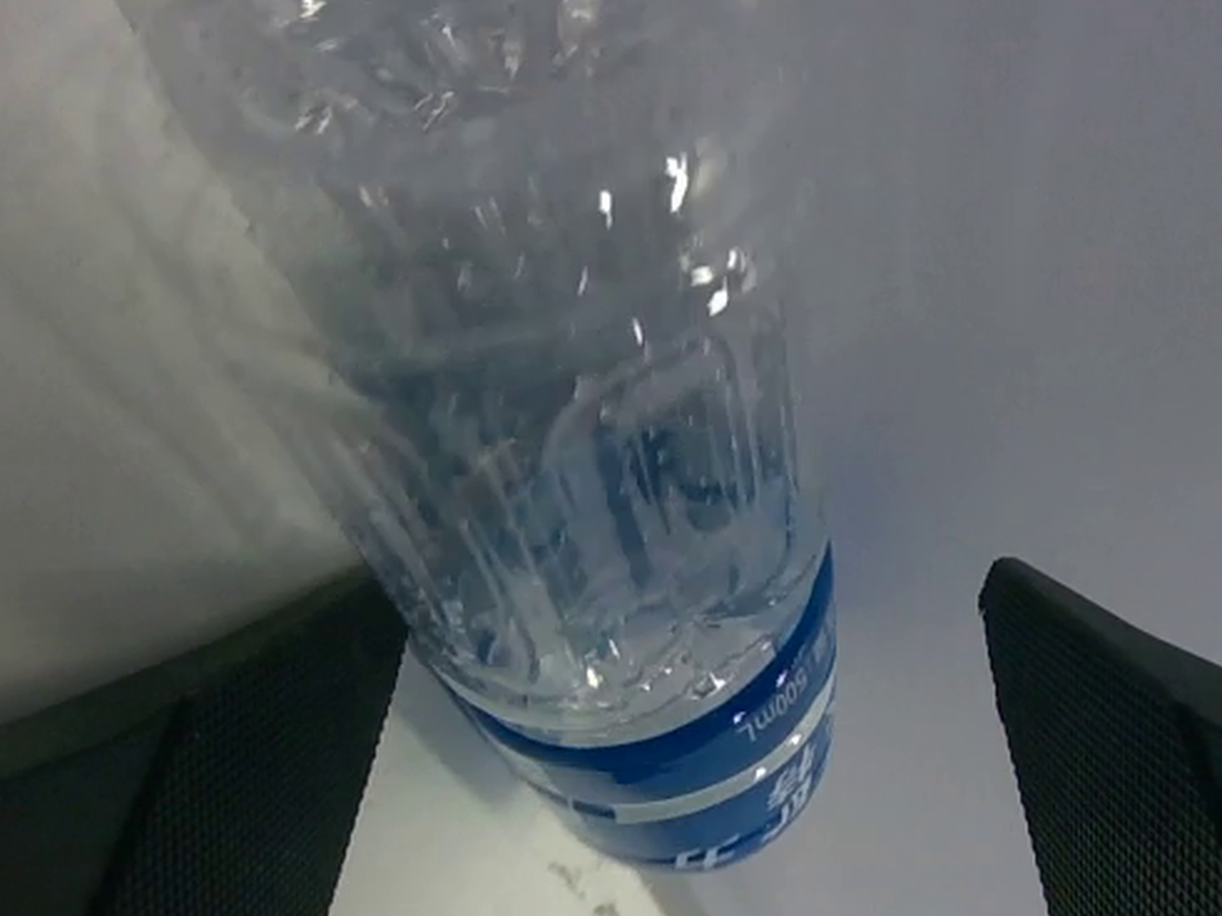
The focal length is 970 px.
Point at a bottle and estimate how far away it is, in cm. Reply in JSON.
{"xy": [486, 115], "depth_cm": 10.8}
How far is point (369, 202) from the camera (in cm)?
10.5
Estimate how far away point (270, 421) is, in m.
0.113
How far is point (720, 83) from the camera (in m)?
0.116
